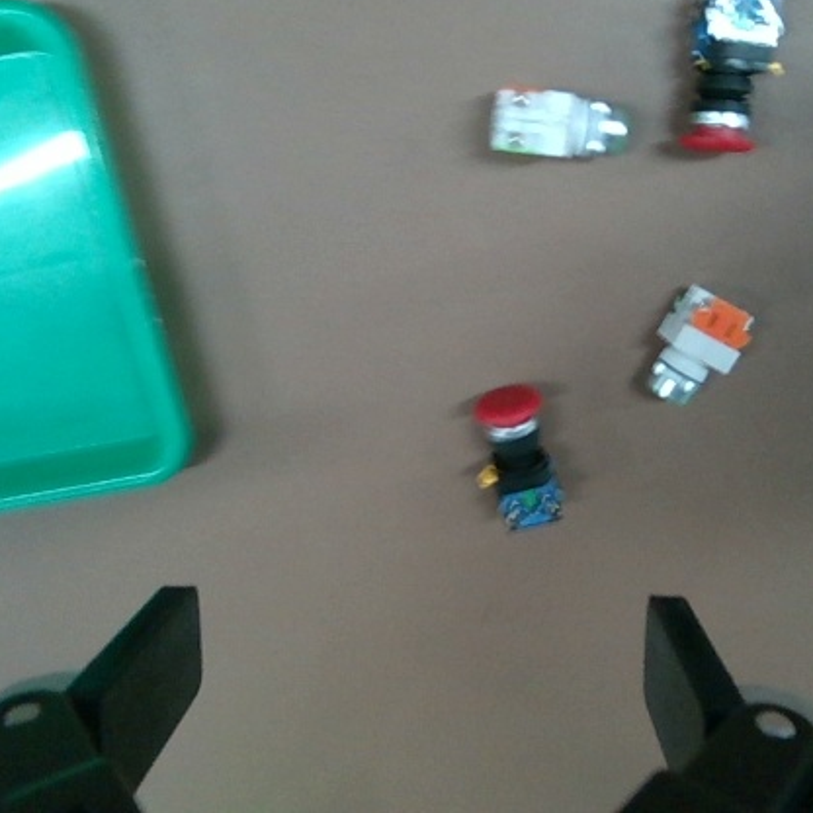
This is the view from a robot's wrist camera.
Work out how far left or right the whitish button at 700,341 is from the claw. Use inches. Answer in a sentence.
The sideways correction needed to align the end effector with the whitish button at 700,341 is 5.2 inches to the right.
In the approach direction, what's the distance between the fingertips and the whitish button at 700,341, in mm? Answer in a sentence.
The approach-axis offset between the TCP and the whitish button at 700,341 is 248 millimeters.
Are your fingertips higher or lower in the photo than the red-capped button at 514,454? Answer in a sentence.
The fingertips are lower in the photo.
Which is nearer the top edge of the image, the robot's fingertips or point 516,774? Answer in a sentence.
The robot's fingertips are closer to the top edge than point 516,774.
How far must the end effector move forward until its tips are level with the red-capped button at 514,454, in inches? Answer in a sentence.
To be level with the red-capped button at 514,454, the gripper must still advance 10.1 inches.
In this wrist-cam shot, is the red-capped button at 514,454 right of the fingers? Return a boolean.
true
